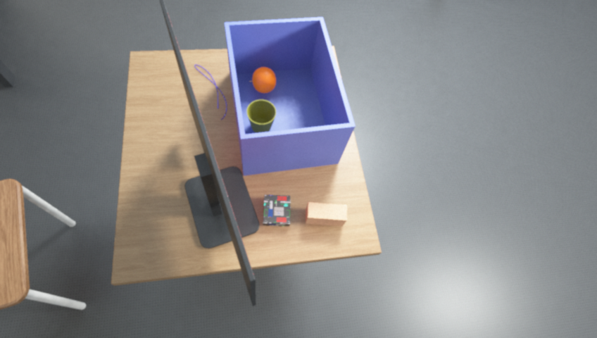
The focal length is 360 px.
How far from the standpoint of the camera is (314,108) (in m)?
1.231

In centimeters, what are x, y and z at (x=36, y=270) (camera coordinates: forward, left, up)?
(157.4, 114.0, -44.2)

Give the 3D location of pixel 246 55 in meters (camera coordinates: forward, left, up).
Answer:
(1.190, 0.172, 0.371)

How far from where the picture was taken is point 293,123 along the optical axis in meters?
1.196

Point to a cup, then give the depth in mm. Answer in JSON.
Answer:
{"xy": [261, 115], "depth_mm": 1178}

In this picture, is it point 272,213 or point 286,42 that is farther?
point 286,42

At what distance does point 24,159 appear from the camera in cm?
178.8

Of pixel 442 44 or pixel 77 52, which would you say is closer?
pixel 77 52

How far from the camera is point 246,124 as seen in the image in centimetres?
117.4

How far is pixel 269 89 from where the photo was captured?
1.193 m

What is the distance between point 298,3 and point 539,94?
5.536 feet

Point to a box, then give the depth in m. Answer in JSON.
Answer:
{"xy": [277, 210], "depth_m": 1.032}

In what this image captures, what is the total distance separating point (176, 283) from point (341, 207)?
97.2cm

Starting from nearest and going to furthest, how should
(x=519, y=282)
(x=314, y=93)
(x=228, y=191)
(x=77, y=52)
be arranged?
1. (x=228, y=191)
2. (x=314, y=93)
3. (x=519, y=282)
4. (x=77, y=52)

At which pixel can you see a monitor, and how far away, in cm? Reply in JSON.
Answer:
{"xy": [234, 182], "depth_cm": 107.5}

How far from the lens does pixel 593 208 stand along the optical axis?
2.000 metres

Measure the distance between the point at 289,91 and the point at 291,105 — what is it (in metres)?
0.062

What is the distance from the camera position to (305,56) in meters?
1.246

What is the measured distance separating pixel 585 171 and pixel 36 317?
2877 millimetres

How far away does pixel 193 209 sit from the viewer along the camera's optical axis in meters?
1.027
